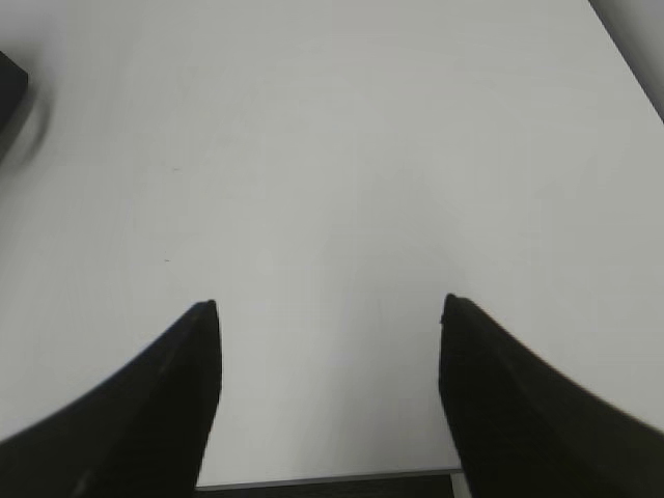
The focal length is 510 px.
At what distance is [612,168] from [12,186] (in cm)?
53.0

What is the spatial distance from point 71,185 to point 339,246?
254 mm

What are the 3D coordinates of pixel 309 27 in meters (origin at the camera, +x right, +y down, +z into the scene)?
(-0.028, -0.230, 0.581)

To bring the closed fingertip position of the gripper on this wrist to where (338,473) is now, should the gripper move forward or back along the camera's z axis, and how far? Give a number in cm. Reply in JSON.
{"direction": "forward", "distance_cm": 19.4}

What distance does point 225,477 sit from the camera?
0.317 metres

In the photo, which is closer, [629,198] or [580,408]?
[580,408]

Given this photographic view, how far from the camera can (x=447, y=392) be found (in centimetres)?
11.5

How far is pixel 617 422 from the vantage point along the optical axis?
72 mm

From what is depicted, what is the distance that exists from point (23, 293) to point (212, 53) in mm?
313

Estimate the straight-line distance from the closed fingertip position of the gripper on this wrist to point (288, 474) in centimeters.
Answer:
23.4

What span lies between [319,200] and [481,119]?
17.7 cm

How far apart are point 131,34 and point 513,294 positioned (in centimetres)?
50.4

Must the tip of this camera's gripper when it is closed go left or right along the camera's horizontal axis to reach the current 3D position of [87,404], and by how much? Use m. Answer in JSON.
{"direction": "left", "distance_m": 0.036}

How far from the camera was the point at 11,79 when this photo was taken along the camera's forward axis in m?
0.521

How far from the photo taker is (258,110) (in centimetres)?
50.8

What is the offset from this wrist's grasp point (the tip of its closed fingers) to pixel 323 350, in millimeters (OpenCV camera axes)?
(-7, 59, 239)

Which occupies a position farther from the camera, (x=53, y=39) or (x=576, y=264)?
(x=53, y=39)

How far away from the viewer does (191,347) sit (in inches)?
3.84

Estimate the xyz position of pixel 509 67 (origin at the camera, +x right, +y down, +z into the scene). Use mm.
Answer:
(178, -165, 521)

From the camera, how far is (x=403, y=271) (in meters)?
0.393

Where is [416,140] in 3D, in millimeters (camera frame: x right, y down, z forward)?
(76, -83, 471)

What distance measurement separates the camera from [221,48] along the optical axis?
0.569 metres

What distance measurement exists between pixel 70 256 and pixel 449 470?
0.329 meters

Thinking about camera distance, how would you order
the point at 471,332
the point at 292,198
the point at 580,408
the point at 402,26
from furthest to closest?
the point at 402,26, the point at 292,198, the point at 471,332, the point at 580,408

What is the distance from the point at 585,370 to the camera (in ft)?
1.123

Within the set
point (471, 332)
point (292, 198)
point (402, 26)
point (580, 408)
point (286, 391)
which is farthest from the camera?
point (402, 26)

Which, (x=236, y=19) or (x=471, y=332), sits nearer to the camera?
(x=471, y=332)
